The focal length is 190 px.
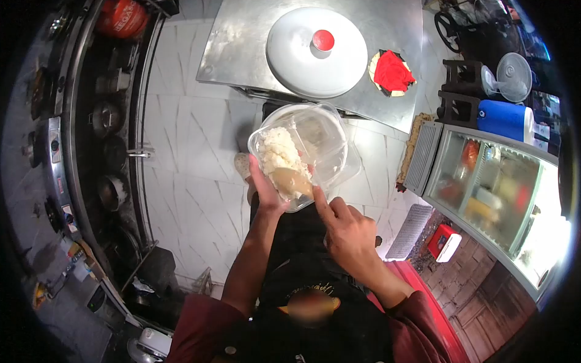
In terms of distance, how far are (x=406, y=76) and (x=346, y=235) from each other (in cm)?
49.3

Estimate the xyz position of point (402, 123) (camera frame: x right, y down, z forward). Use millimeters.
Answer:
(353, -178, 495)

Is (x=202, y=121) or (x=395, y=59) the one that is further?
(x=202, y=121)

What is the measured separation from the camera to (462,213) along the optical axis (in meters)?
0.814

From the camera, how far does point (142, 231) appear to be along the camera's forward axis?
4.042ft

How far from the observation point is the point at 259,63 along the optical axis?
1.338ft

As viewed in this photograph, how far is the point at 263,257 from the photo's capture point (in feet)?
1.315

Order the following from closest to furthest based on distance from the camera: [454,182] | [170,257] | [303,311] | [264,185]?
[303,311] < [264,185] < [454,182] < [170,257]

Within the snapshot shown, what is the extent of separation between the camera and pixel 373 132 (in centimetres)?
128.9

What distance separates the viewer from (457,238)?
5.466 feet

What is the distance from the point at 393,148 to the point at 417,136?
23.8cm

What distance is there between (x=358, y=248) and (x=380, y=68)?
48.0cm

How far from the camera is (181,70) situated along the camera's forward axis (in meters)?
1.003

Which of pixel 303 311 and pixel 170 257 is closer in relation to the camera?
pixel 303 311

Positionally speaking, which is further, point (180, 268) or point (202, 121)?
point (180, 268)

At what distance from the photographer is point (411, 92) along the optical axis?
0.455 meters

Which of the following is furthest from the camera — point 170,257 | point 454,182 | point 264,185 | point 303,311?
point 170,257

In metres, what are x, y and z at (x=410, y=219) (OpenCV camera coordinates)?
(1.190, 0.385, 1.561)

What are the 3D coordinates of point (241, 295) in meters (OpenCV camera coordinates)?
(-0.106, 0.249, 0.345)

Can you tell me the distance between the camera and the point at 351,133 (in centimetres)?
129.6

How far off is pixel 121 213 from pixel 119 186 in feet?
0.939

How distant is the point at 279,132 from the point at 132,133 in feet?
4.104

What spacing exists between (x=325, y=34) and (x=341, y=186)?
1187 millimetres
